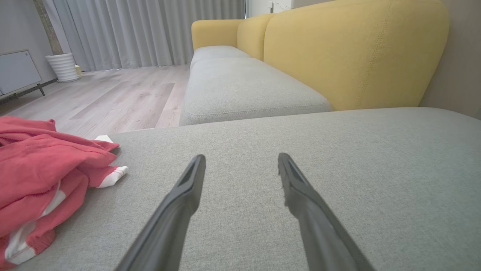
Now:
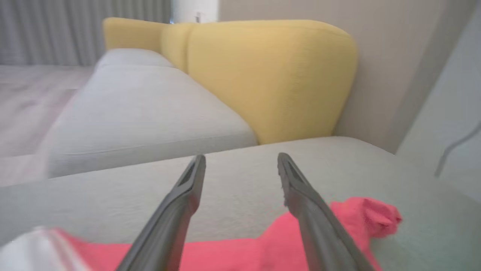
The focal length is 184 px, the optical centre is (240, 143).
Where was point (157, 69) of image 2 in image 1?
[239, 59]
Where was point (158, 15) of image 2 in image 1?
[233, 13]
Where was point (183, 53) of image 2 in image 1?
[260, 43]
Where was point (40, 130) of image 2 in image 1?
[156, 112]
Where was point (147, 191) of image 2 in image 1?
[258, 127]
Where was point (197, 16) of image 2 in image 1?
[271, 7]
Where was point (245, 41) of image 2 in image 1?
[324, 21]
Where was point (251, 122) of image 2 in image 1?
[327, 96]
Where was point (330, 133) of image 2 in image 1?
[416, 106]
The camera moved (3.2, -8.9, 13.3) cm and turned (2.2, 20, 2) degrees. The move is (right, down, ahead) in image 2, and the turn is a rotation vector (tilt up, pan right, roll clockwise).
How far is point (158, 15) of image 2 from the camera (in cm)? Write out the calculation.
In image 1: (233, 13)
Lens distortion: small
Without the rotation = (233, 13) rotated by (-2.2, -20, -2) degrees = (161, 15)
Disparity in x = 161 - 158 = 3 px, too small to triangulate
Depth ~ 290.1 cm
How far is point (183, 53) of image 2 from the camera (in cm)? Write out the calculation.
In image 1: (260, 43)
Lens distortion: small
Without the rotation = (260, 43) rotated by (-2.2, -20, -2) degrees = (192, 50)
Disparity in x = 192 - 183 = 9 px, too small to triangulate
Depth ~ 142.7 cm
